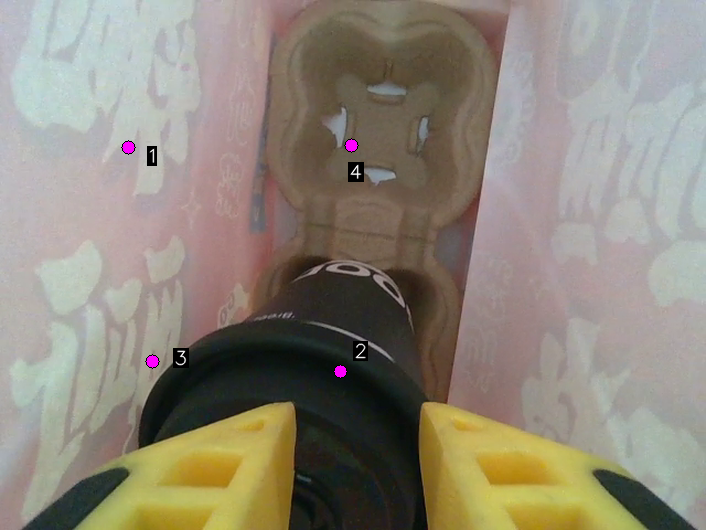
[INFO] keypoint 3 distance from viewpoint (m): 0.13
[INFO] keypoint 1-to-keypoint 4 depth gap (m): 0.12
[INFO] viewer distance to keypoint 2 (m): 0.10
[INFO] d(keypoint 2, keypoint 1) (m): 0.08
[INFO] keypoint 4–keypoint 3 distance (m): 0.15
